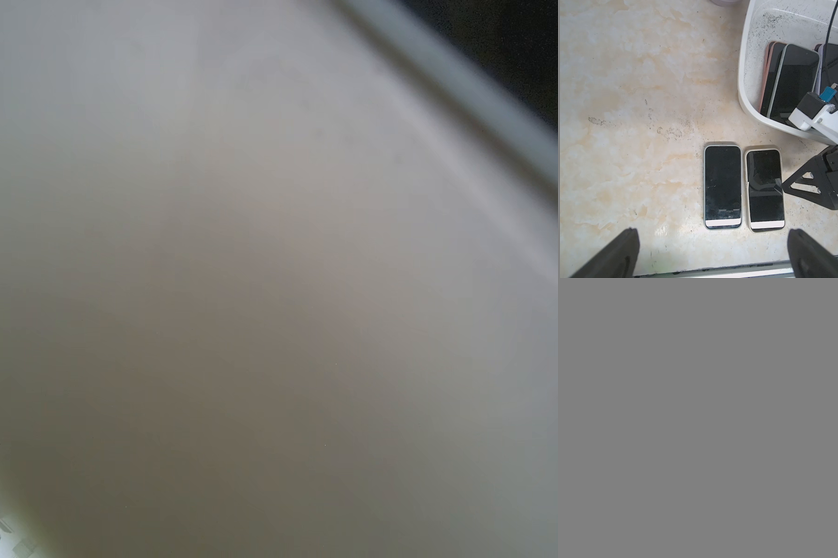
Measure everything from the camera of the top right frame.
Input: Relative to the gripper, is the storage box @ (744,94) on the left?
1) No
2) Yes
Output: 1
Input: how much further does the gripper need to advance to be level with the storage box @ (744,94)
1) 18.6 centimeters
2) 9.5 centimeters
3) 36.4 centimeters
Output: 1
